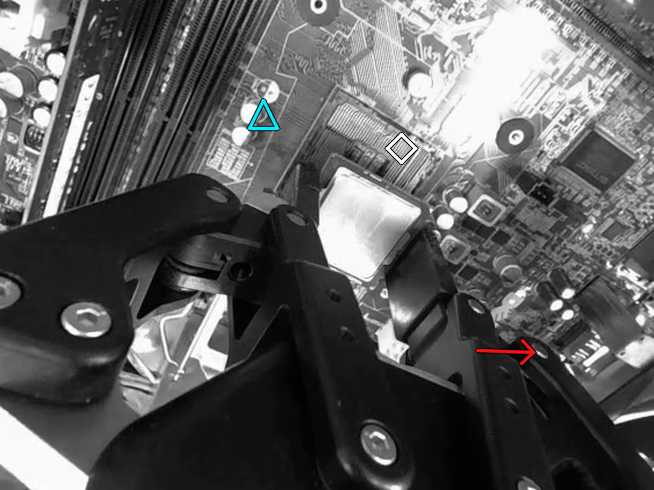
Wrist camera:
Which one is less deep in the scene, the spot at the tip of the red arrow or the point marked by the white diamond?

the spot at the tip of the red arrow

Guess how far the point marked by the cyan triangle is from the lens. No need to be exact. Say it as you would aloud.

one hundred forty-five millimetres

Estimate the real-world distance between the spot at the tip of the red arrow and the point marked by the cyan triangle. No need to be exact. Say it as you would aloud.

one hundred four millimetres

